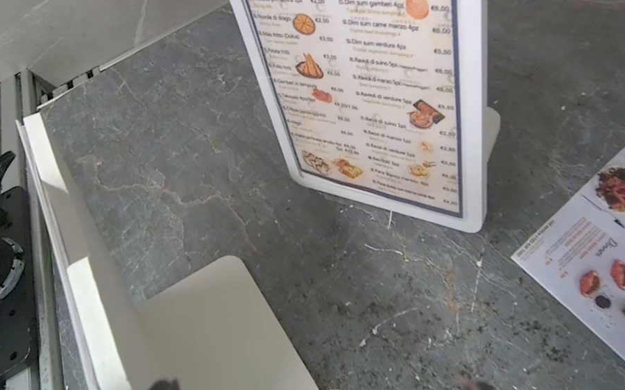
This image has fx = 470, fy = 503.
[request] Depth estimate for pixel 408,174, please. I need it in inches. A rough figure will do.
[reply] The range from the camera to pixel 408,174 is 13 inches.
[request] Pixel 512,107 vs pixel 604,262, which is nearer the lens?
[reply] Between pixel 512,107 and pixel 604,262, the one that comes first in depth is pixel 604,262.
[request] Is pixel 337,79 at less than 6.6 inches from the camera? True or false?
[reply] false
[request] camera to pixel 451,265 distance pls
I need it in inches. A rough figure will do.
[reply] Relative to the camera, pixel 451,265 sits at a depth of 15 inches.
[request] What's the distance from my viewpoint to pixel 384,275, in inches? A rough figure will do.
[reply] Pixel 384,275 is at a depth of 15 inches.
